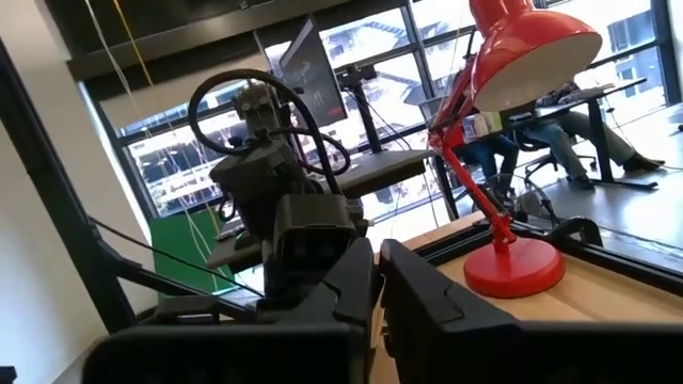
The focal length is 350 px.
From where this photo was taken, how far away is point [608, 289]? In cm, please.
Around 44.8 cm
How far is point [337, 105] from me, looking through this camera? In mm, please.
Around 1061 mm
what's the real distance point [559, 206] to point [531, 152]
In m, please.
Around 0.615 m
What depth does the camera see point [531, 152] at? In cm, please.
Around 313.3 cm
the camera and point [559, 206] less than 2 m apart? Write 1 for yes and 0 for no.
0
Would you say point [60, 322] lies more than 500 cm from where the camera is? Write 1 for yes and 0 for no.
0
